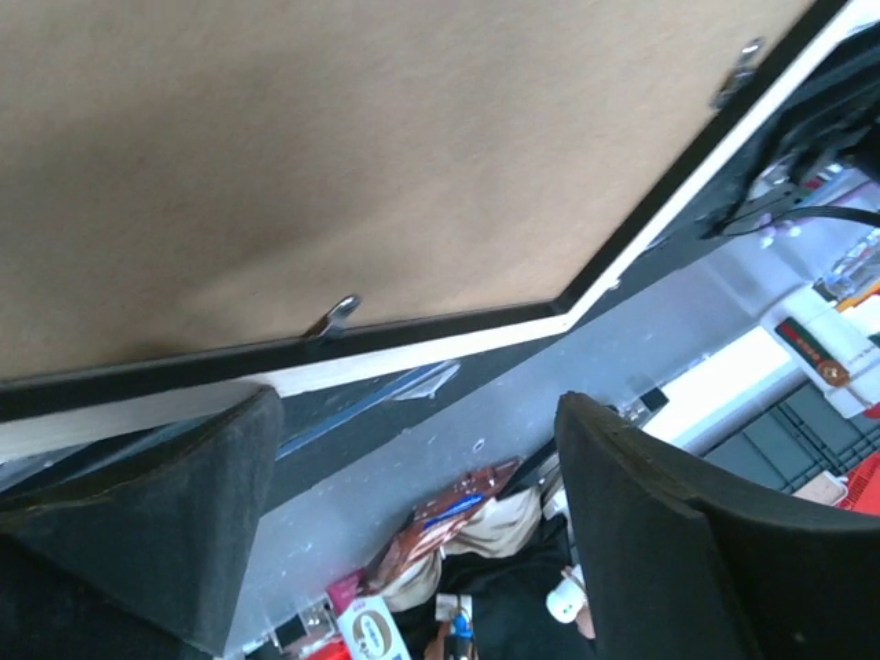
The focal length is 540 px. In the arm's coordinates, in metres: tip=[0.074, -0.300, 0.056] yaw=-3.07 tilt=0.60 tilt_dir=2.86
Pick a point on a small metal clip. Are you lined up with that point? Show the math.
Small metal clip: pixel (740, 74)
Where the gripper would land if lowered vertically: (359, 314)
Offset right in the picture ≈ 0.140 m
Offset up in the picture ≈ 0.029 m
Picture right, in the arm's axes = (cos(yaw), sin(yaw)) = (cos(-3.07), sin(-3.07)) = (-0.997, -0.072)
Picture up, in the arm's axes = (-sin(yaw), cos(yaw)) = (0.072, -0.997)
Move = offset right * picture right + offset up * picture up = 0.140 * (-0.997, -0.072) + 0.029 * (0.072, -0.997) = (-0.137, -0.039) m
Target = tip + move = (0.074, -0.300) + (-0.137, -0.039) = (-0.063, -0.339) m
Distance to move = sqrt((-0.137)^2 + (-0.039)^2) = 0.142 m
Lined up (within 0.02 m)? 0.142 >= 0.02, so no
